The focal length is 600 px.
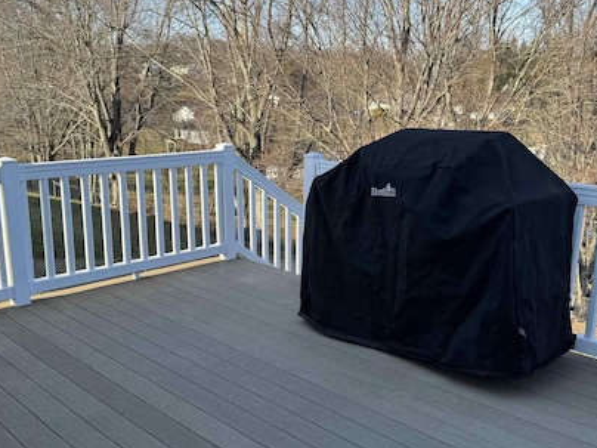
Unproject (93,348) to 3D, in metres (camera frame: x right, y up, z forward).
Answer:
(-1.00, -0.61, 2.93)

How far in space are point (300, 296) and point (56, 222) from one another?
47.7 feet

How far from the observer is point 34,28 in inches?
574

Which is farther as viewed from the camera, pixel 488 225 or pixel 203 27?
pixel 203 27

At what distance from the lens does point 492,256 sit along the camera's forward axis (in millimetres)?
2423

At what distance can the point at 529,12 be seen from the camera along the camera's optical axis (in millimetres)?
9778

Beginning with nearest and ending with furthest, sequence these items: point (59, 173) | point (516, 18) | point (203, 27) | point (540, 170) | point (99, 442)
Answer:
1. point (99, 442)
2. point (540, 170)
3. point (59, 173)
4. point (516, 18)
5. point (203, 27)

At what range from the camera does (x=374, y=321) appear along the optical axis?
2.91 meters

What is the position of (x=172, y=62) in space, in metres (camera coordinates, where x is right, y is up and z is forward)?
(-2.95, 3.75, 14.04)

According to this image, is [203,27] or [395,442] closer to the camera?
[395,442]

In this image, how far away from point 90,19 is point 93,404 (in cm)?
1317

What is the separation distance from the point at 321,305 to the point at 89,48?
13.1 metres

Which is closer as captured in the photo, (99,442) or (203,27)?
(99,442)

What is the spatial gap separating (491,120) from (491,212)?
8701 mm

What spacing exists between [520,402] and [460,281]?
537 mm

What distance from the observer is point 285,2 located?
10909mm

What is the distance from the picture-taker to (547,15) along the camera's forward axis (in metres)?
9.81

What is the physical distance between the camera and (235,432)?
2.17m

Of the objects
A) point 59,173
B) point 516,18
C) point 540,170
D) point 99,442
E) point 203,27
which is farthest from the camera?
point 203,27

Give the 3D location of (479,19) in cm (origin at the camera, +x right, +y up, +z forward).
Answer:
(295, 332, 980)

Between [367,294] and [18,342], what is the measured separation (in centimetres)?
174

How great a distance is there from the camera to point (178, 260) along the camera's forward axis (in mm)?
4270

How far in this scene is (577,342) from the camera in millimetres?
2862
